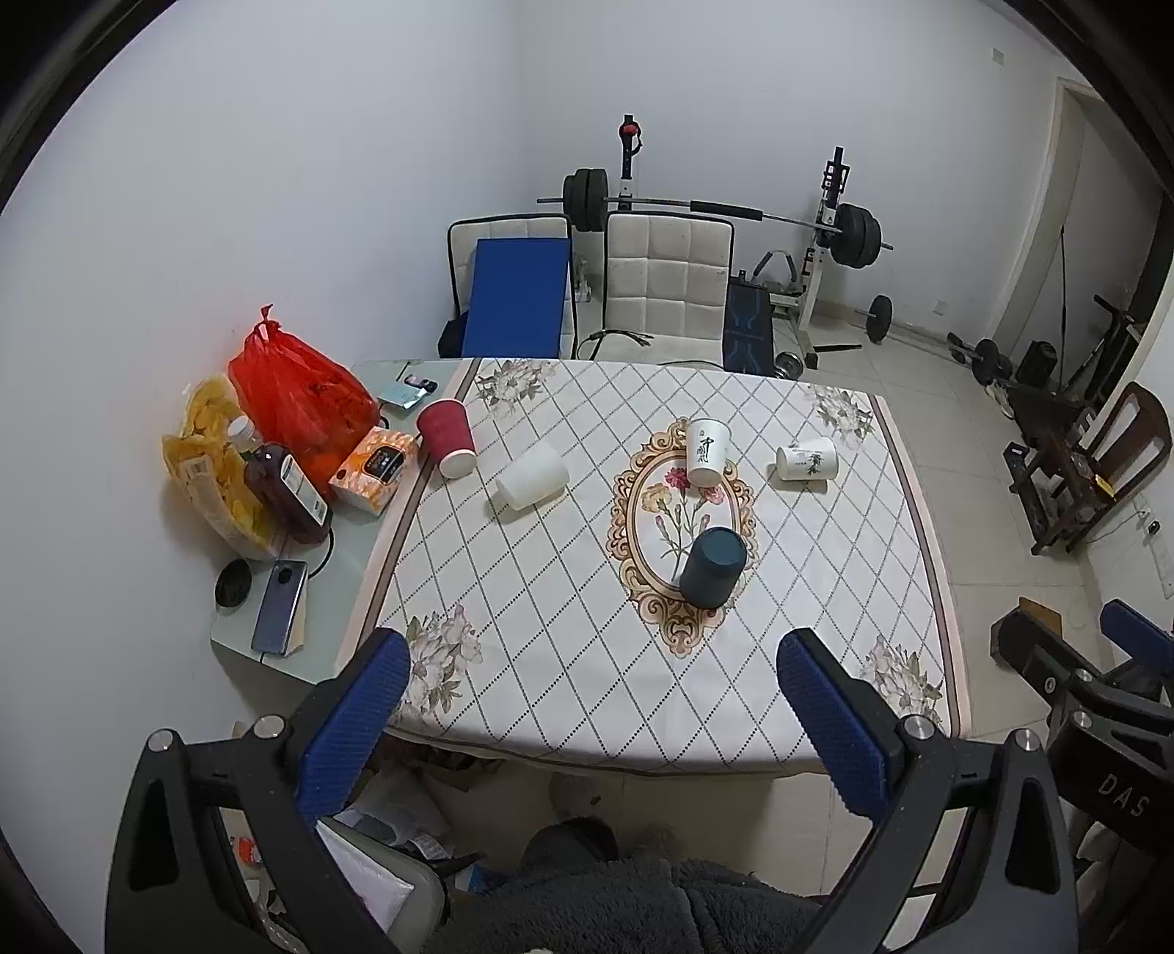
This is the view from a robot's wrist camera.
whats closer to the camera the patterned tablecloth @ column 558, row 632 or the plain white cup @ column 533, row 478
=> the patterned tablecloth
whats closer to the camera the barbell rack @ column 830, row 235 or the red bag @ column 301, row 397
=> the red bag
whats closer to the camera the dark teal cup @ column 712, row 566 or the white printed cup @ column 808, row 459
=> the dark teal cup
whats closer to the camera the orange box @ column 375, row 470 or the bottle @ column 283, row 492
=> the bottle
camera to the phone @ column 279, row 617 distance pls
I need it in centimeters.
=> about 54.0 centimeters
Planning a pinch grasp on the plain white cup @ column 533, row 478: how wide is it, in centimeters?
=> about 6.7 centimeters
